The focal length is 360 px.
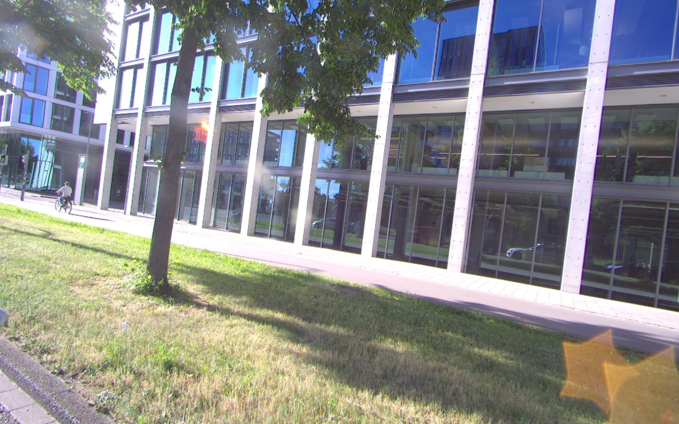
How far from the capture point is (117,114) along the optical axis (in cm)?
2753

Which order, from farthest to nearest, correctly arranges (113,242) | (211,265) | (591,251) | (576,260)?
1. (591,251)
2. (576,260)
3. (113,242)
4. (211,265)

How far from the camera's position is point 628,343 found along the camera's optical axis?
6328mm

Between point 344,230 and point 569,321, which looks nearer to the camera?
point 569,321

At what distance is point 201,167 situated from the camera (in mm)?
24502

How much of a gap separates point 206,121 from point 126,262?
1825 cm

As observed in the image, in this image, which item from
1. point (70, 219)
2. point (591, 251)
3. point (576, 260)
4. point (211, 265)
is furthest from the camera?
point (70, 219)

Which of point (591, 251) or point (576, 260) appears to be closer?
point (576, 260)

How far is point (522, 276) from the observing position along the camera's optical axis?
1556 cm

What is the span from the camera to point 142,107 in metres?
25.5

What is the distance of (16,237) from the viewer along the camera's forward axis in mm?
8576

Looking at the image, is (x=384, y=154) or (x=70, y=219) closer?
(x=384, y=154)

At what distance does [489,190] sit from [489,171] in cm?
186

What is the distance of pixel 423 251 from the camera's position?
26137mm

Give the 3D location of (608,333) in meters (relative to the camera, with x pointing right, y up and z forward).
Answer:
(5.31, -2.30, 6.96)

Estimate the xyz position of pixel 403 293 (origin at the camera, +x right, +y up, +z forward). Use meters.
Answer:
(1.50, -1.84, 8.34)

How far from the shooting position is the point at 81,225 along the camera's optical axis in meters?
14.8

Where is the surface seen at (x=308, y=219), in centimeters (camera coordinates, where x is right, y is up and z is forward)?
(-152, -35, 1748)

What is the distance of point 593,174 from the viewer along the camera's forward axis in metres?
11.4

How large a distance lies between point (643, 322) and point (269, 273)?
355 inches

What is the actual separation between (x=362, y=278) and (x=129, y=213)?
21.9m

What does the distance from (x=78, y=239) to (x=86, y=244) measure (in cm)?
104

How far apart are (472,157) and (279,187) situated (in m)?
11.4
